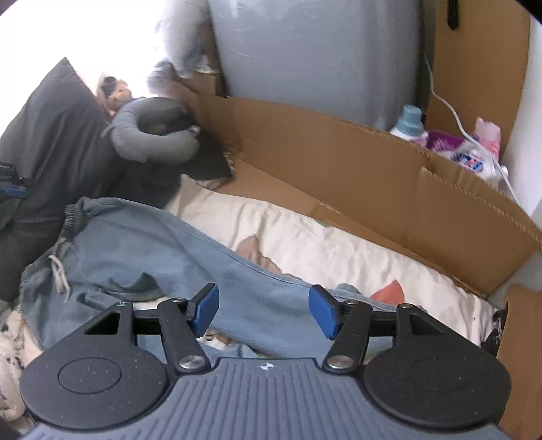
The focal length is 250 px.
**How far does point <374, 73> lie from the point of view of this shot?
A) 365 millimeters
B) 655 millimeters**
A) 365 millimeters

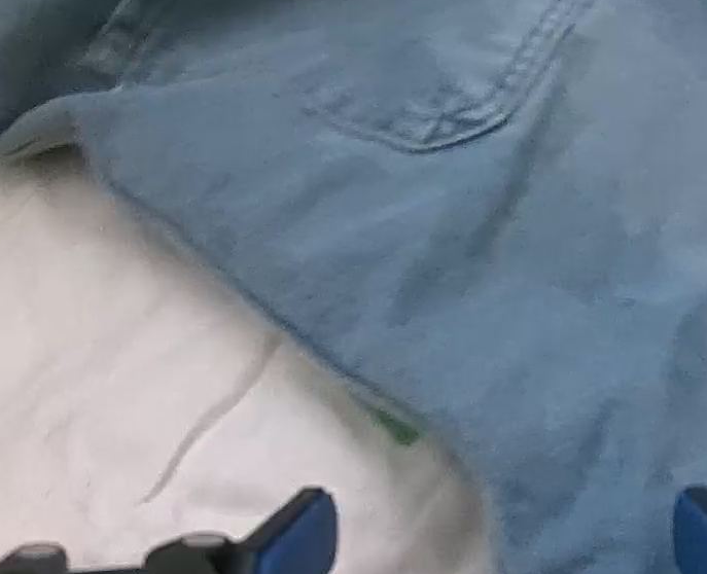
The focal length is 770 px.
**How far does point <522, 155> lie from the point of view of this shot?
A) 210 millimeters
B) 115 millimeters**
A) 210 millimeters

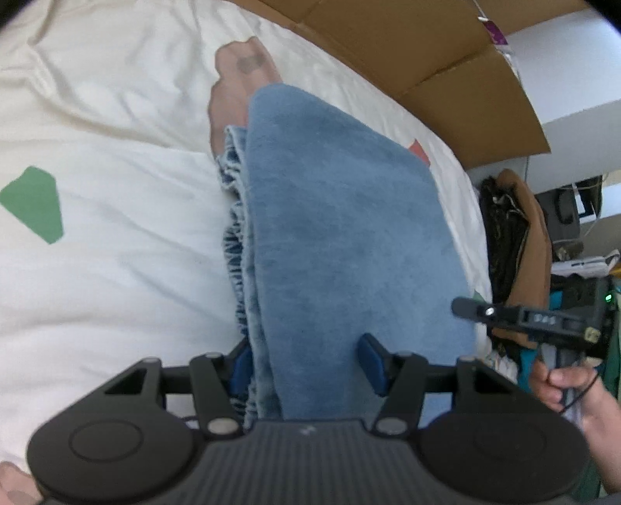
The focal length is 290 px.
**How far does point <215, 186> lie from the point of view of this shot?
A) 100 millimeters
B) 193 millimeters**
B) 193 millimeters

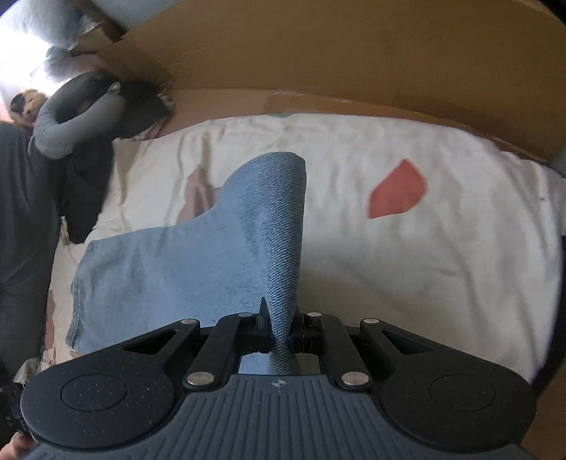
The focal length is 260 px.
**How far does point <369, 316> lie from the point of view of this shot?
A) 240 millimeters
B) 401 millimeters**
A) 240 millimeters

